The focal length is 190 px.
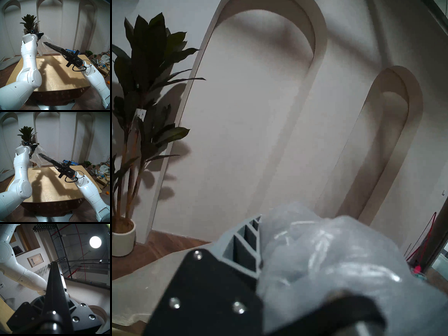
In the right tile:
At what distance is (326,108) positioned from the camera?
56.51 inches

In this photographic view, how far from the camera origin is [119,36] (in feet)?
3.153

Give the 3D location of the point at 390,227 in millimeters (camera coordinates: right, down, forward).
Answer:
(1314, 700, 2152)

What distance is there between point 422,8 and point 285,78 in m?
1.666

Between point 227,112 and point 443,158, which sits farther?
point 443,158

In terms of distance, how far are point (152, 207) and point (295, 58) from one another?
5.275ft

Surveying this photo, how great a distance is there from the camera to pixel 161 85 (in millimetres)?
919

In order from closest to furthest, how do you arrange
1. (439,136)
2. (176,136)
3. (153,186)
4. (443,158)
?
(176,136)
(153,186)
(439,136)
(443,158)

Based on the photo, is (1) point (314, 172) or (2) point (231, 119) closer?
(2) point (231, 119)

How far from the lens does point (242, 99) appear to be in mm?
1399

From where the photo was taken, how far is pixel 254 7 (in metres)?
1.208

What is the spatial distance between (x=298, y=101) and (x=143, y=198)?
1.374m

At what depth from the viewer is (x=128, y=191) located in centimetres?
107.4

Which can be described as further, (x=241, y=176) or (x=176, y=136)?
(x=241, y=176)

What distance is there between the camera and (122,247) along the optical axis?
1.076 m

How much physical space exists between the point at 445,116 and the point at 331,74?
64.16 inches

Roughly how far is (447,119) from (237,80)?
236.6cm

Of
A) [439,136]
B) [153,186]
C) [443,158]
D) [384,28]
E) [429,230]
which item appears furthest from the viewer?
[429,230]

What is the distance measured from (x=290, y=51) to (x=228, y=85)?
1.843ft

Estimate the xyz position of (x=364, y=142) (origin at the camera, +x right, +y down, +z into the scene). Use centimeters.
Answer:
(85.7, -25.6, 188.4)

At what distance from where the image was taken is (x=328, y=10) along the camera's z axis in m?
1.194

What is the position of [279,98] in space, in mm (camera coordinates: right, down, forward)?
(-1, -561, 1482)

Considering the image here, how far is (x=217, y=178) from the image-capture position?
5.044ft
